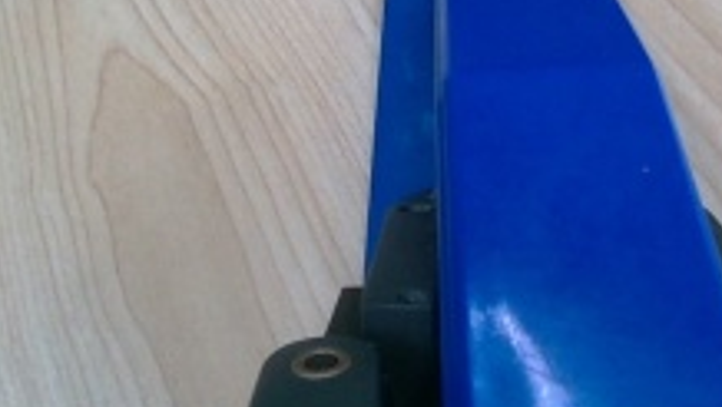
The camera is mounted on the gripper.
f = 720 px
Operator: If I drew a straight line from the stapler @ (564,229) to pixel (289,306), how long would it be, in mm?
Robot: around 69 millimeters
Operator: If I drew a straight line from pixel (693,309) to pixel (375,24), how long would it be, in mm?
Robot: around 114 millimeters
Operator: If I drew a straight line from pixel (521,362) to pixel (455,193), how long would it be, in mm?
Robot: around 22 millimeters
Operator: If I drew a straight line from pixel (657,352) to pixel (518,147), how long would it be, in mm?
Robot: around 30 millimeters
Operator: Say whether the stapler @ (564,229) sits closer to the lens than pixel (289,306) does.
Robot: yes
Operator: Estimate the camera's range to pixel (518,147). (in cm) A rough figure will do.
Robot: around 9 centimeters
